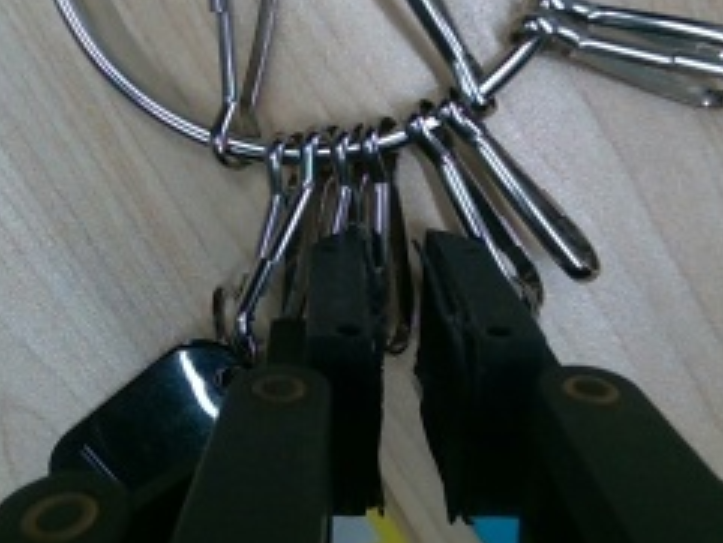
[request] Depth reading at the black tag seen at column 157, row 409, in centimeters? Reply in plain English.
[reply] The range from the camera to the black tag seen at column 157, row 409 is 10.6 cm.
[request] how far away is the spot at pixel column 472, row 217 from the camera in this shot
Give it in centimeters. Reply in plain English.
[reply] The spot at pixel column 472, row 217 is at a depth of 11.0 cm.
[request] What distance is the spot at pixel column 148, row 433 from the camera at, in centimeters? Reply in plain English.
[reply] Seen from the camera, the spot at pixel column 148, row 433 lies at a depth of 10.6 cm.
[request] Give me the range from the camera to the spot at pixel column 484, row 37. Give it in centimeters. Reply in plain English.
[reply] Seen from the camera, the spot at pixel column 484, row 37 lies at a depth of 10.5 cm.
[request] From the camera's point of view, is the spot at pixel column 715, row 262 more than 25 cm away? Answer yes or no.
[reply] No.
